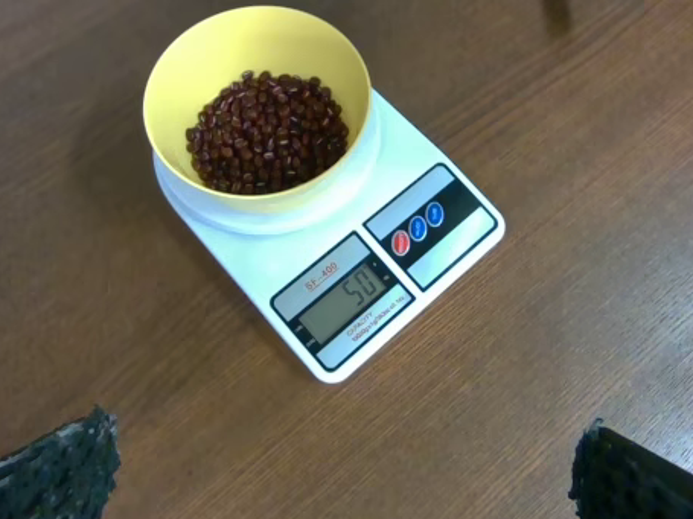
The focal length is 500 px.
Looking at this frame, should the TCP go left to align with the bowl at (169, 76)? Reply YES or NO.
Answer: YES
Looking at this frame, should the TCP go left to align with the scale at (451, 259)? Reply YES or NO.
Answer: NO
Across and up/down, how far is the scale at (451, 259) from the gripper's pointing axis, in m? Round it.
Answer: 0.06 meters right; 0.05 meters down
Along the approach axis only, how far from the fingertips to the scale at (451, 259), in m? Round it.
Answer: about 0.21 meters
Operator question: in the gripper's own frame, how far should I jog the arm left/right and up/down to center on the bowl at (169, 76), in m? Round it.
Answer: 0.10 meters left; 0.05 meters up
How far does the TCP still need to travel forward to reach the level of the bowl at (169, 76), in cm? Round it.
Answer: about 22 centimeters
